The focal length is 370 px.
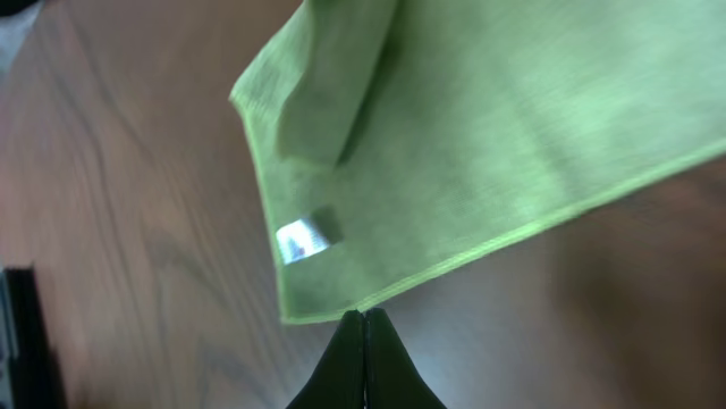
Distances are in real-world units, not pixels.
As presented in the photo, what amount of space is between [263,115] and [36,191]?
0.354m

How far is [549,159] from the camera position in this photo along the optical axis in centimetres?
15.2

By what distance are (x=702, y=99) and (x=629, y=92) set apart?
0.022 meters

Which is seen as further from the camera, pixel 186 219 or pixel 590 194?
pixel 186 219

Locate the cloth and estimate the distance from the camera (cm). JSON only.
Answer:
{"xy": [454, 136], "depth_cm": 17.5}

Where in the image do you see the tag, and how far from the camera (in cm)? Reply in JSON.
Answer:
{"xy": [307, 238], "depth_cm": 20.7}

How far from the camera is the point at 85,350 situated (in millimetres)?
305

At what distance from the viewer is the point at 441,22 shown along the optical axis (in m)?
0.188

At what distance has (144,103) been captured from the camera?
12.92 inches

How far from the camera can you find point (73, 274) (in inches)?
13.34

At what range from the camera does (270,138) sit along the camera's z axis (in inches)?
9.28

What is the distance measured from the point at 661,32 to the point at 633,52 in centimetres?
1.0

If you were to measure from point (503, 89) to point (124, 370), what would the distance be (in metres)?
0.318

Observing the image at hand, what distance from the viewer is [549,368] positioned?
0.456 ft

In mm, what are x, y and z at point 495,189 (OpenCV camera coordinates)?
(59, -6, 160)

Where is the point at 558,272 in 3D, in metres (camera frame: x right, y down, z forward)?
(0.078, 0.027, 0.143)

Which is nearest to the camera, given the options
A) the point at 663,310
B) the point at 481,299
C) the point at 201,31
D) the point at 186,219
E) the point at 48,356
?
the point at 663,310

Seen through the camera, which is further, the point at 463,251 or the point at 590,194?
the point at 463,251

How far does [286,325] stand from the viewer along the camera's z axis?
205mm
